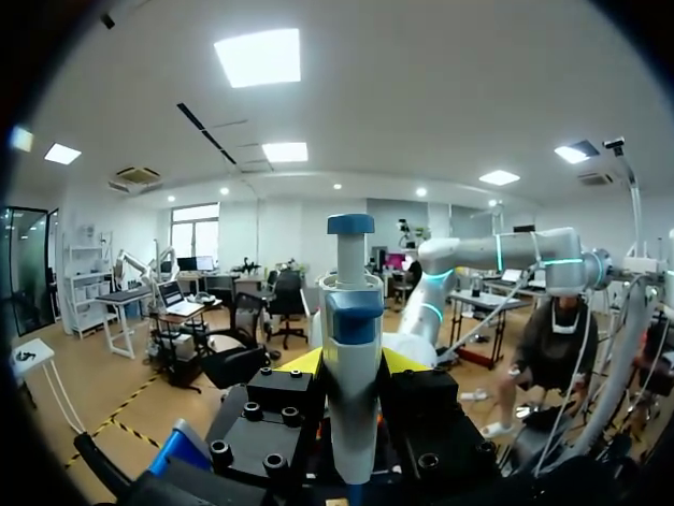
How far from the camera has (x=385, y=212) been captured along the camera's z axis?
18.414 feet

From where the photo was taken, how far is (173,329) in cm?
219.6

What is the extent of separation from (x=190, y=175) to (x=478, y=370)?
16.597 feet

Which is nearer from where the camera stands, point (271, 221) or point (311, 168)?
point (311, 168)

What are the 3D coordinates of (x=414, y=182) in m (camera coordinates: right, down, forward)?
(1.471, -1.384, 4.080)

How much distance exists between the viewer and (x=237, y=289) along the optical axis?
12.023 feet

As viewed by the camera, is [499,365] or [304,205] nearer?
[499,365]

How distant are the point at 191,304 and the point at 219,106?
190.4 centimetres

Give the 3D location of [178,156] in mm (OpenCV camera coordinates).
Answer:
(-2230, -1379, 2427)

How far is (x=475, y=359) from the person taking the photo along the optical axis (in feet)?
6.51

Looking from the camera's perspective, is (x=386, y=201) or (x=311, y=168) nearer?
(x=311, y=168)

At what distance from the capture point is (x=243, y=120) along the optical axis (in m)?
1.99

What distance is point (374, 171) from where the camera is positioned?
3.84 m

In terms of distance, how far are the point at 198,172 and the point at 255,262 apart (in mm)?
2570

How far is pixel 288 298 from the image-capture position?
3.04 meters

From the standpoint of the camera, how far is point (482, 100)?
144.3 centimetres

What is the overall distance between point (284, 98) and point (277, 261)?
3963 millimetres
